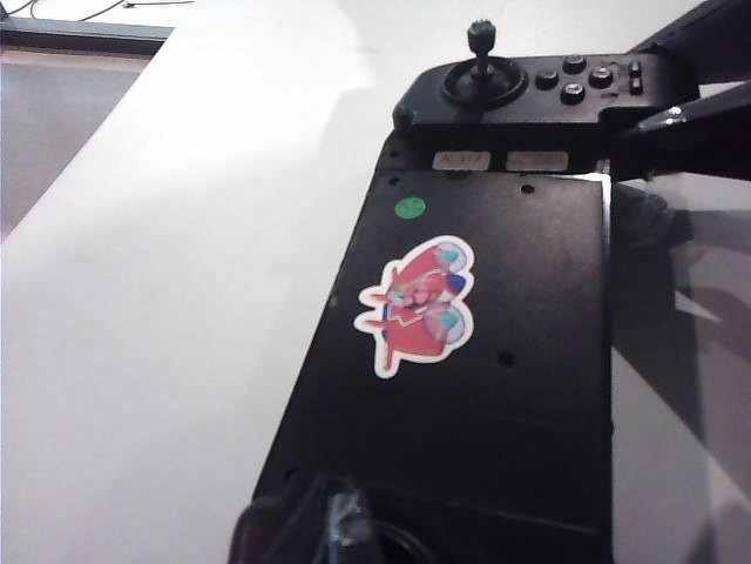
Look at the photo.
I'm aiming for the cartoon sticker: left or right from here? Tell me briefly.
right
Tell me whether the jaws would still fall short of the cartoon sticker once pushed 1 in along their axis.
yes
